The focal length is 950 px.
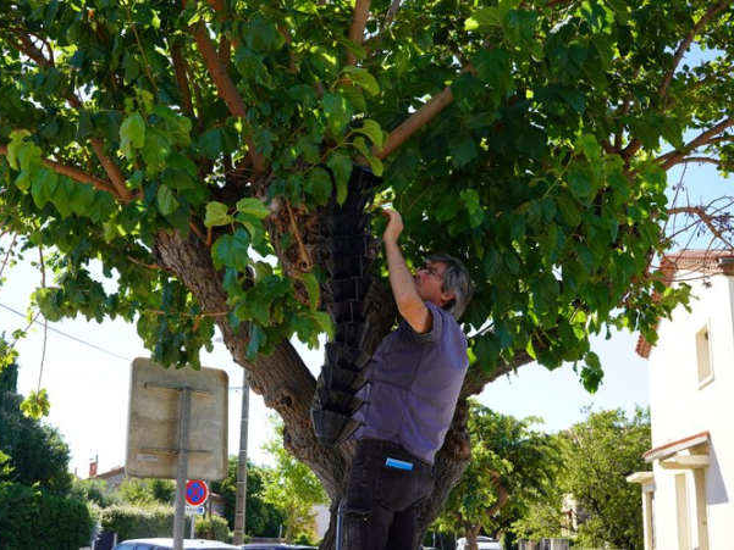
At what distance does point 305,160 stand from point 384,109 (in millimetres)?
699

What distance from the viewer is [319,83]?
4.58 m

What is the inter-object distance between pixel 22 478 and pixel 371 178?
3620 centimetres

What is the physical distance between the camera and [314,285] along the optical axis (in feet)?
13.1

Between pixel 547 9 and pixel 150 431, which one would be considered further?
pixel 150 431

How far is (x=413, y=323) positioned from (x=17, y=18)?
353 centimetres

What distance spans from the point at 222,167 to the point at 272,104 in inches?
59.5

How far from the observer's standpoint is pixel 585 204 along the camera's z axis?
433 centimetres

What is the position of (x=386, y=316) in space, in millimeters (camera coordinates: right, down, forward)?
(100, 214, 4893)

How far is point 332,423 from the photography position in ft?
13.1

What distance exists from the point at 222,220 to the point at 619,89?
3.46 meters

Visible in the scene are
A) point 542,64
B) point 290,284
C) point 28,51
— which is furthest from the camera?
point 28,51

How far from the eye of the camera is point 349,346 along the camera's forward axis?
4071 millimetres

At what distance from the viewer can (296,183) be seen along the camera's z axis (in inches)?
170

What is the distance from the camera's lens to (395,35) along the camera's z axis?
5.39 meters

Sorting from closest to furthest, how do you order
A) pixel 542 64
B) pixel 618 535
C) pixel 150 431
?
pixel 542 64, pixel 150 431, pixel 618 535

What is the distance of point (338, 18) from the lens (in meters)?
5.17

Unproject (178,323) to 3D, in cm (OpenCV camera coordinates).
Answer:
(-121, 31, 605)

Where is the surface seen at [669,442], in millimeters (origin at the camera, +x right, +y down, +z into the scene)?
(6989, 3866, 22219)

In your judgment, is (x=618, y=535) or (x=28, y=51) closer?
(x=28, y=51)

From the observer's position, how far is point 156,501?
144 feet

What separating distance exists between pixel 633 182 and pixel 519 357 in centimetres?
121

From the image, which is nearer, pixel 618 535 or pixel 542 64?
pixel 542 64
